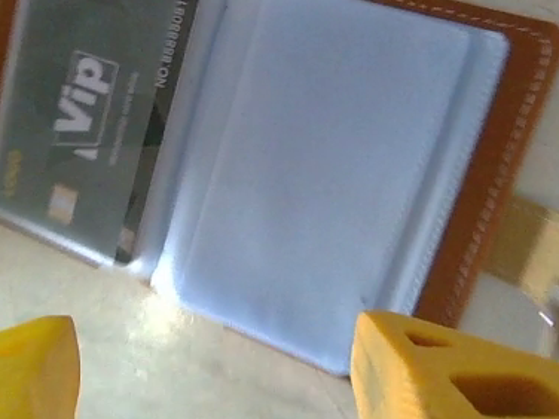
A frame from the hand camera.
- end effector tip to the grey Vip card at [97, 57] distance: 101 mm
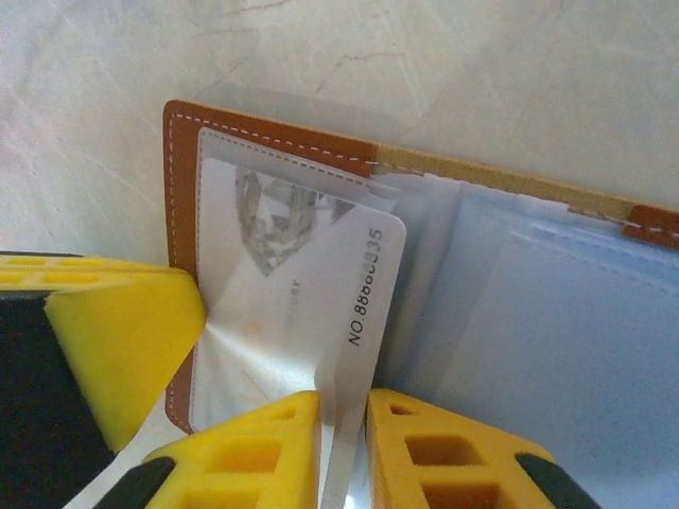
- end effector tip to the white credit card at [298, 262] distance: 35 mm
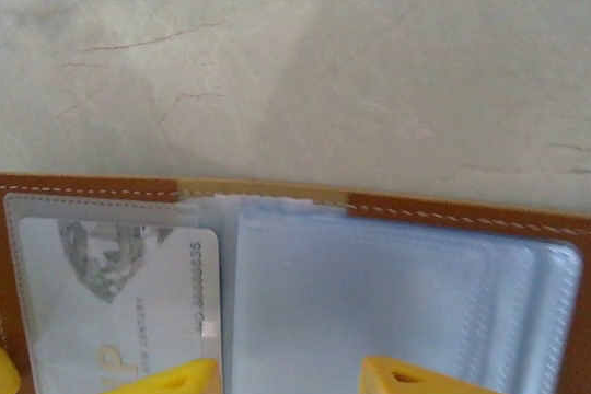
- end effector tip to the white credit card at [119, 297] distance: 51 mm
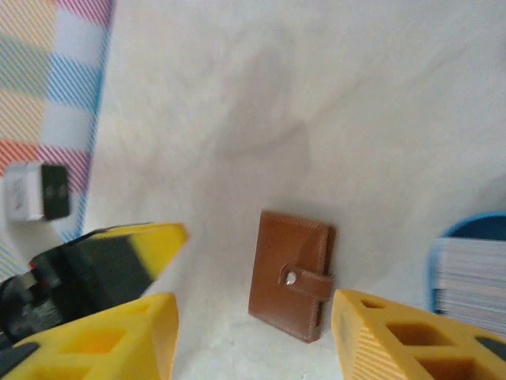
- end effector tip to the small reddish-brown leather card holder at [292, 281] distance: 188 mm
